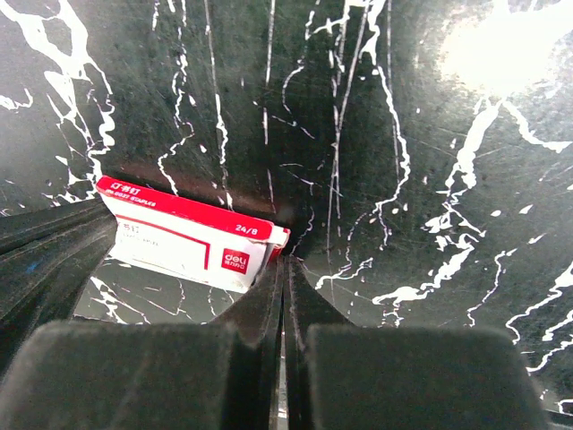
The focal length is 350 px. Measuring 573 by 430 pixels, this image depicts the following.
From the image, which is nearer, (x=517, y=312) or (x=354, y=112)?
(x=354, y=112)

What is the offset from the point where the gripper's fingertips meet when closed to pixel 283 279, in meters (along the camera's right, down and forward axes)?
(0.000, 0.000, -0.032)

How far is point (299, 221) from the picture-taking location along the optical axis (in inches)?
5.27

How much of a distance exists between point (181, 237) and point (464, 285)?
0.113m

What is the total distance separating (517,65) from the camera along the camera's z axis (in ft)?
0.278

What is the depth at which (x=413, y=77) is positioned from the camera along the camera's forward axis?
0.300ft

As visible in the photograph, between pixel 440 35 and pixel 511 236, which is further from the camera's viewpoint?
pixel 511 236

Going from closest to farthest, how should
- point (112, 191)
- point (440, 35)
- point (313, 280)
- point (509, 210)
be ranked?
point (440, 35)
point (509, 210)
point (112, 191)
point (313, 280)

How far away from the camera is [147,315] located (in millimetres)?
209

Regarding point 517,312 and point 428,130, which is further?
point 517,312

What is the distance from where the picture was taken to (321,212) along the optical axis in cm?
12.9

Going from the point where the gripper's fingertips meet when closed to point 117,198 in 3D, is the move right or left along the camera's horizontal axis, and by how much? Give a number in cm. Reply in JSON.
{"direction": "left", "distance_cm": 6.3}

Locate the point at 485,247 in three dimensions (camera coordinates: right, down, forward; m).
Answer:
(0.071, 0.010, 0.124)

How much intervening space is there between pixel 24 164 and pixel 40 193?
0.049 feet

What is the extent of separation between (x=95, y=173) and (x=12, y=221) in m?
0.037

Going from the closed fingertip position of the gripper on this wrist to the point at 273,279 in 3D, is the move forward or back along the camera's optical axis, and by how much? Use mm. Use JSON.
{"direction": "back", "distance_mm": 35}

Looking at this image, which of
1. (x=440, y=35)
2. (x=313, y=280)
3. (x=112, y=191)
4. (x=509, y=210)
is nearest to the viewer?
(x=440, y=35)

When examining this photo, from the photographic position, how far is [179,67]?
0.336 ft

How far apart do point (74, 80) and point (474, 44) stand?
0.384 feet

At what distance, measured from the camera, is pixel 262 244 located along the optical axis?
5.17 inches

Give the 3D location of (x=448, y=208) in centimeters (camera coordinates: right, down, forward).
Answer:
(5.4, -0.3, 11.6)

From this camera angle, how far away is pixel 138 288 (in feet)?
0.626

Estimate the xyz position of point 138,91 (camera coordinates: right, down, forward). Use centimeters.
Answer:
(-4.7, -4.0, 11.0)

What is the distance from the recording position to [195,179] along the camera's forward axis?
13.0 centimetres

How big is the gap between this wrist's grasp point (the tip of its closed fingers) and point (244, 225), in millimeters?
28

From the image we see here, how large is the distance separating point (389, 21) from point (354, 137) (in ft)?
0.106

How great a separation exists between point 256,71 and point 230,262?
0.073 metres
